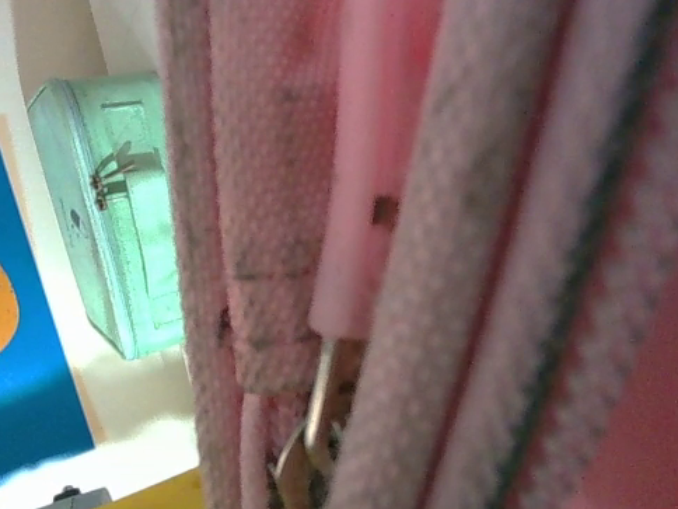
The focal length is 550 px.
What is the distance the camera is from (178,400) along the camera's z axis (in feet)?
2.34

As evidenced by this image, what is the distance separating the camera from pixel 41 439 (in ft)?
2.03

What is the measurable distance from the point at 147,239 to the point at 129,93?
0.395 ft

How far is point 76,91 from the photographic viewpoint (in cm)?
42.7

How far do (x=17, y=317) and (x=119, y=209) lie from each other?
0.27 meters

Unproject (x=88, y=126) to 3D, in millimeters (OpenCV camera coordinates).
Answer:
(-197, -101, 425)

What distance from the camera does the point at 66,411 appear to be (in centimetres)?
63.5

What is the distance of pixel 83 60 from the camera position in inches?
24.73

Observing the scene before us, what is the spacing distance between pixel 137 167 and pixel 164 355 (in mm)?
333

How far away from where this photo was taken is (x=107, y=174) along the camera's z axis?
0.43 m

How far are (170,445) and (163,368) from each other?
0.353ft

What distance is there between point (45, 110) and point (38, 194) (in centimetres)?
17.8

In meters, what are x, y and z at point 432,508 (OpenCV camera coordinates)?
(0.008, 0.022, 0.047)

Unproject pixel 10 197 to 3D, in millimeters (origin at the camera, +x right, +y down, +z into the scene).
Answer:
(-370, -65, 594)

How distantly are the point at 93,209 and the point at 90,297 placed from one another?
0.16 metres

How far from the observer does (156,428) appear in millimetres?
699

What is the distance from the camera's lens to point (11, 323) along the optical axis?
599 millimetres

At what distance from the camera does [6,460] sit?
59.9 cm
